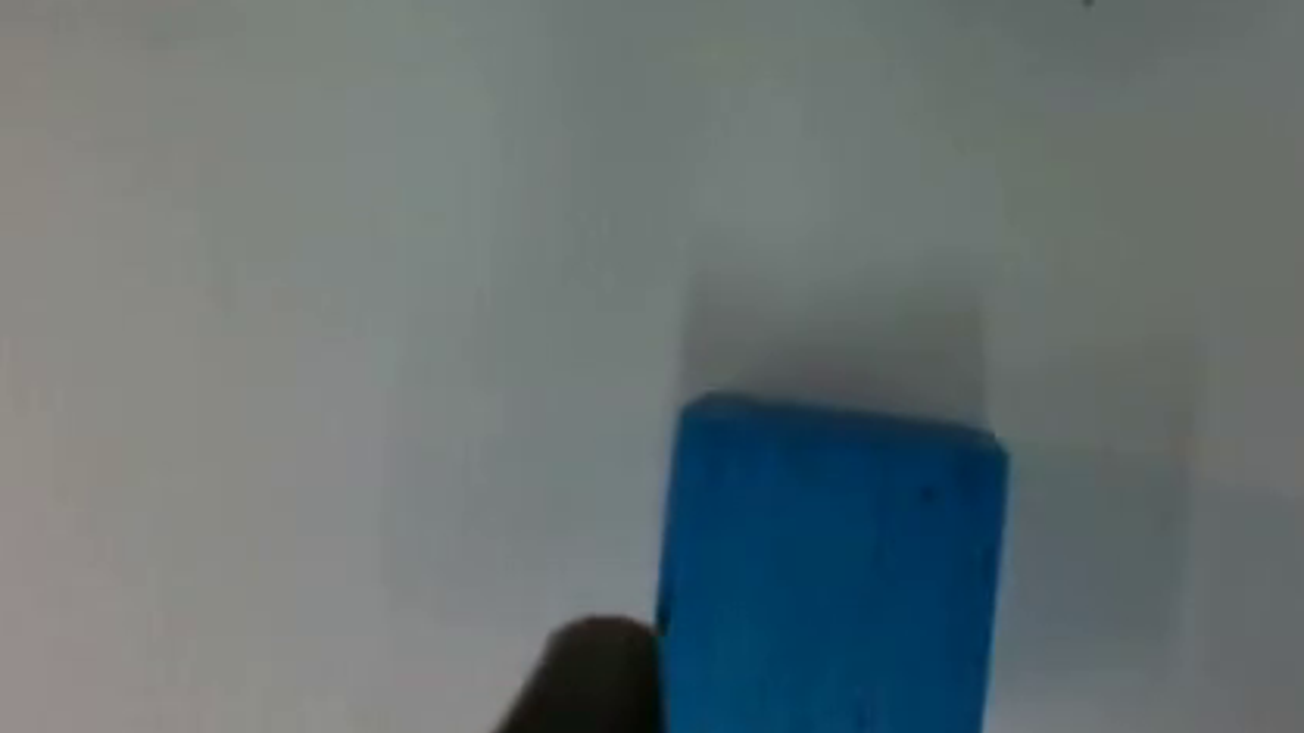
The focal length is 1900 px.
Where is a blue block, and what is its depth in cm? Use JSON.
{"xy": [831, 547], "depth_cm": 27.7}
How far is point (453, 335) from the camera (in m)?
0.33
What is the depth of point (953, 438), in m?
0.30
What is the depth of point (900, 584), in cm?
27.6
